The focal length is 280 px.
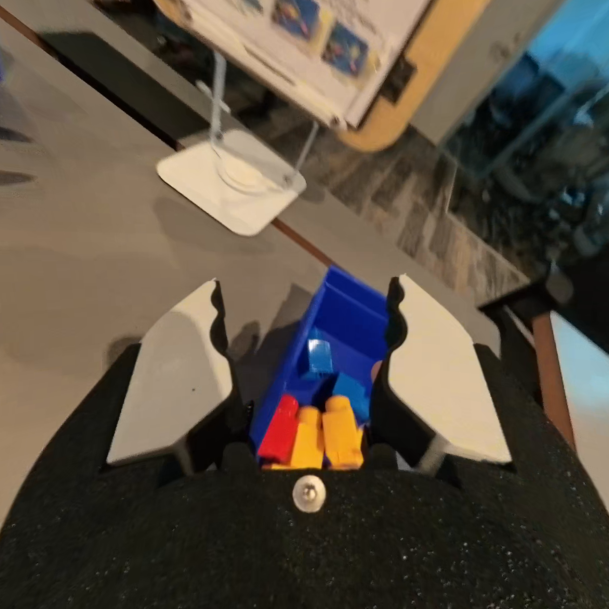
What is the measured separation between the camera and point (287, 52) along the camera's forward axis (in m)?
0.31

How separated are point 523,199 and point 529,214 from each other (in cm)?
98.4

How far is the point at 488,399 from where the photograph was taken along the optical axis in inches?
2.67

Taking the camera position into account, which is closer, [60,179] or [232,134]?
[60,179]

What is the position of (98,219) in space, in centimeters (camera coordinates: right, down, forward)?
(-23.8, -9.8, 32.4)

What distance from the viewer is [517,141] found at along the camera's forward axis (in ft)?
9.74

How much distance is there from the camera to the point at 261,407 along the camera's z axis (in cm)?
27.5

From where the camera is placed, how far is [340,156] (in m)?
2.09

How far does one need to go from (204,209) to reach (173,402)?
37.8cm

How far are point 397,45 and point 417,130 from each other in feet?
11.86

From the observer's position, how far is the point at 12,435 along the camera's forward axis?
8.36 inches

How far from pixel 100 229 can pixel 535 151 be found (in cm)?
383.7

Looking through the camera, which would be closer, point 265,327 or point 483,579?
point 483,579

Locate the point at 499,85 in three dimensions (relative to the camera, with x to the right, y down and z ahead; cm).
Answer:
(216.1, -242.4, 301.0)

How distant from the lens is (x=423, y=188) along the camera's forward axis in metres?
2.47

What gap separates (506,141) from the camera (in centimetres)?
334.5

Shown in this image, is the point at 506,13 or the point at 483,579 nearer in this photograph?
the point at 483,579

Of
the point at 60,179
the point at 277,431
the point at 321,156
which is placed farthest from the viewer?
the point at 321,156

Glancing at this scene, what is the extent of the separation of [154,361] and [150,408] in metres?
0.02

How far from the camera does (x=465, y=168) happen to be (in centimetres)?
323.8

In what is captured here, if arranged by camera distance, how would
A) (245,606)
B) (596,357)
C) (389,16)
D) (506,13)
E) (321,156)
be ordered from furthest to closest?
(506,13)
(321,156)
(596,357)
(389,16)
(245,606)

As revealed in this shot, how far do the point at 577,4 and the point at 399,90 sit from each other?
3.93 meters

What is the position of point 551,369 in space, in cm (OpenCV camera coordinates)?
(39.6, 10.5, 43.3)
